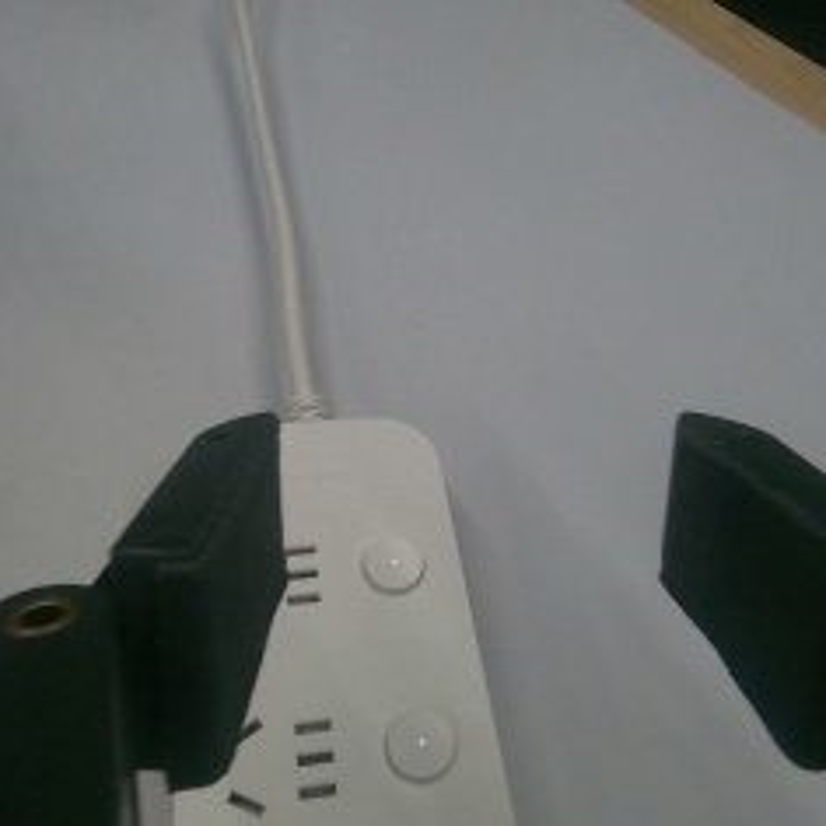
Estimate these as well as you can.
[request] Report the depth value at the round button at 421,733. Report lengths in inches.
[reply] 6.3 in
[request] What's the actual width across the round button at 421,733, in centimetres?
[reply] 1.5 cm
